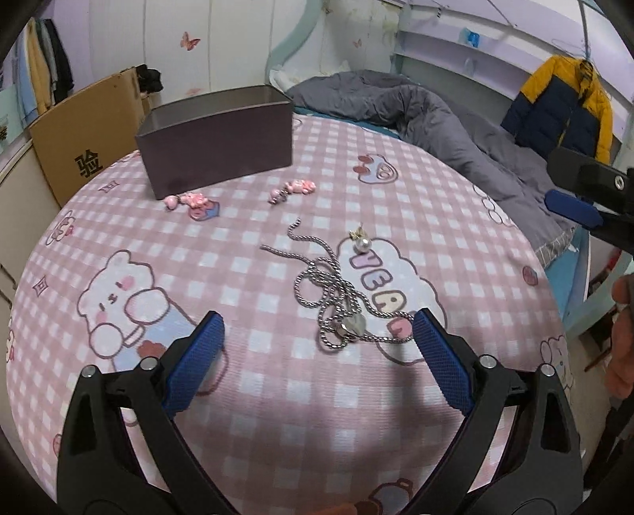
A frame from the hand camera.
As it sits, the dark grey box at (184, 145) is 6.7 centimeters tall.
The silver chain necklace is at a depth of 13.5 centimeters.
